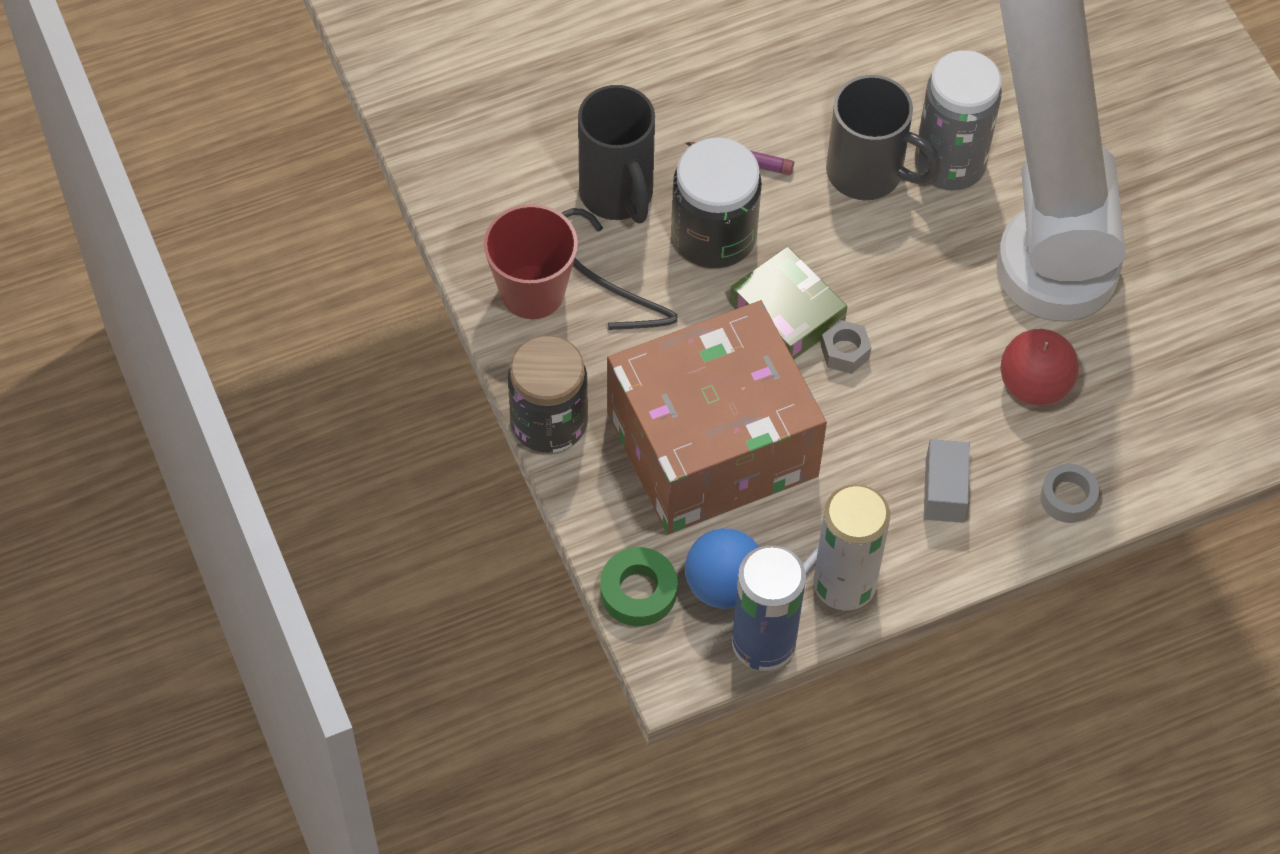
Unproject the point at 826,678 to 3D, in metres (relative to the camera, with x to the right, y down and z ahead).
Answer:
(0.218, 0.294, 3.146)

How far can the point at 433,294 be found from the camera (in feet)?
11.135

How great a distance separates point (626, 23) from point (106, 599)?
3.500ft

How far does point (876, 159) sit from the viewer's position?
239.0 centimetres

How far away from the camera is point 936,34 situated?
2538 mm

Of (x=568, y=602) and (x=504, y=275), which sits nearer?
(x=504, y=275)

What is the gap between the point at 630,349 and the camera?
2.254 meters

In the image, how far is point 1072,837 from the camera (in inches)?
120.28

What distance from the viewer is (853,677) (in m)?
3.147

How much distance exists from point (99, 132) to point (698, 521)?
590mm

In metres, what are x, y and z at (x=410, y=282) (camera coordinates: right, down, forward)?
(-0.290, -0.183, 3.402)

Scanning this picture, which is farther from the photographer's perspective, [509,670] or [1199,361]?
[509,670]

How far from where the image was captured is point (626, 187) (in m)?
2.390

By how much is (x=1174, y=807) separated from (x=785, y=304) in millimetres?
1020

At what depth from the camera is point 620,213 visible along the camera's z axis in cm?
242.4

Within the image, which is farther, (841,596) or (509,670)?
(509,670)

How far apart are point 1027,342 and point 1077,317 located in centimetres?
9.6

